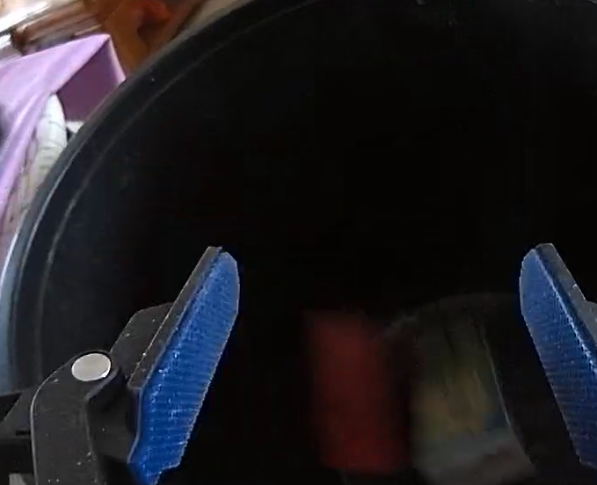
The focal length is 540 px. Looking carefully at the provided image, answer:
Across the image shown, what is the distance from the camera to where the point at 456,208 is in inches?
11.51

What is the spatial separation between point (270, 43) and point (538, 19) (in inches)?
5.10

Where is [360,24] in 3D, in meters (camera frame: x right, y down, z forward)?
(0.029, -0.105, 0.247)

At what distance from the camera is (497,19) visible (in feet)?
0.717

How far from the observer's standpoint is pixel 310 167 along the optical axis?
293mm

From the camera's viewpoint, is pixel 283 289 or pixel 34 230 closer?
pixel 34 230

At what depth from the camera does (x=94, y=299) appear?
23.2 centimetres

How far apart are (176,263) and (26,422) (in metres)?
0.201

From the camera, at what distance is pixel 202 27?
0.253m

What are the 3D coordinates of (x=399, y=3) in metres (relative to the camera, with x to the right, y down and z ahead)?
(0.047, -0.112, 0.236)

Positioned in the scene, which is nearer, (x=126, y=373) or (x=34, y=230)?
(x=126, y=373)

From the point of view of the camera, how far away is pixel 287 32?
25.4 centimetres

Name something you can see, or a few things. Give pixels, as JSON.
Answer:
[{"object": "pale packet", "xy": [461, 411]}, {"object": "red can", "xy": [352, 394]}]

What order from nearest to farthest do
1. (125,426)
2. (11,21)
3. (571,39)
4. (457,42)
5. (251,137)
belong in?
1. (125,426)
2. (571,39)
3. (457,42)
4. (251,137)
5. (11,21)

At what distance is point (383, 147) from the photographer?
28.5 centimetres

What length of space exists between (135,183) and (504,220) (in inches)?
7.57

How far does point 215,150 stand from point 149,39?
73.25 inches

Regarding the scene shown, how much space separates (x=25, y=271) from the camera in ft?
0.664
